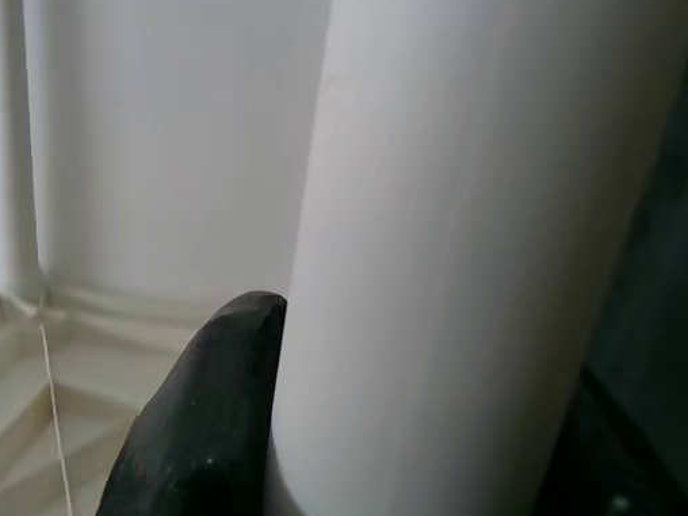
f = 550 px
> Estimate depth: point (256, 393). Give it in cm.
~6.1 centimetres
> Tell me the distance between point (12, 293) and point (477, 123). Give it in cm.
~58.8 centimetres
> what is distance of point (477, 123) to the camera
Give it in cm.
~6.0 centimetres
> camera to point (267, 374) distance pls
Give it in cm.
~6.4 centimetres
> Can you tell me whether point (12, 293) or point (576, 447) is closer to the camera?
Point (576, 447)
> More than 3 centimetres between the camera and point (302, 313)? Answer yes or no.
Yes
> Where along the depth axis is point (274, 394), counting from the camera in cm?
~6.4 centimetres
